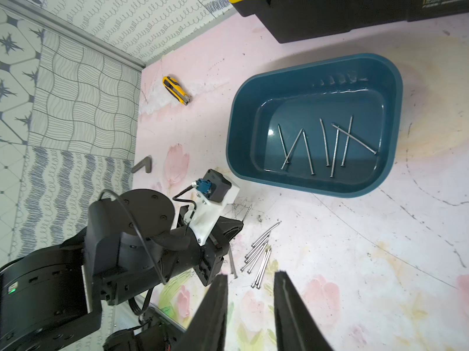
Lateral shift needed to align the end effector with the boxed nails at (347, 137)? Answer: Roughly 14.5 cm to the right for the boxed nails at (347, 137).
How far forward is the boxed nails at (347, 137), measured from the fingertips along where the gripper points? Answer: 22.2 cm forward.
